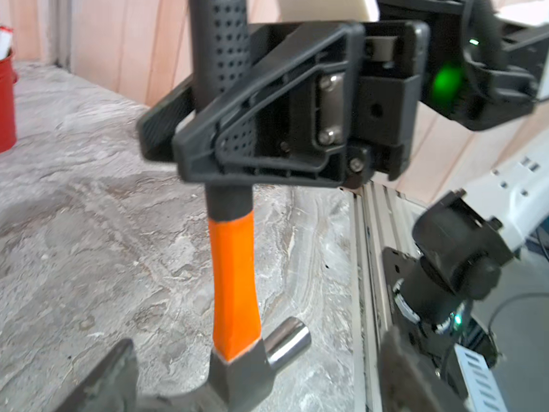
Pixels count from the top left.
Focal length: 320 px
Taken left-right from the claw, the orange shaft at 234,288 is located 1.0 cm left.
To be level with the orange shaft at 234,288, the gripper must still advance 3.7 cm.
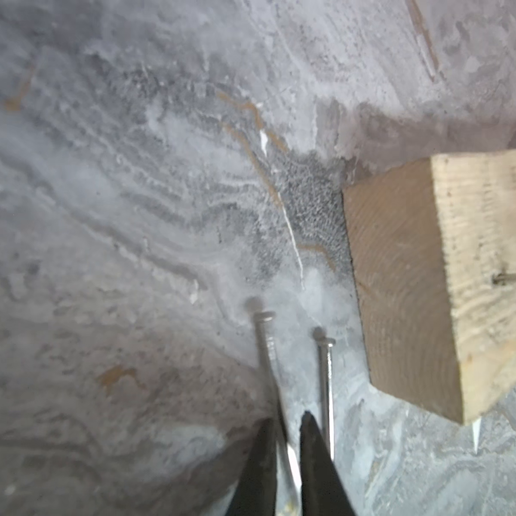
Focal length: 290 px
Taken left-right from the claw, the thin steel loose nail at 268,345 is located 0.7 cm left.
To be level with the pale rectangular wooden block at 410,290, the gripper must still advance 1.8 cm.
